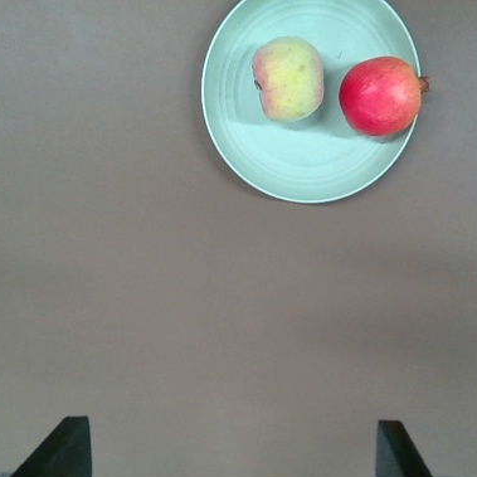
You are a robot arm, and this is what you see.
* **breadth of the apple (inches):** 3.1
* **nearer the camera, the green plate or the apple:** apple
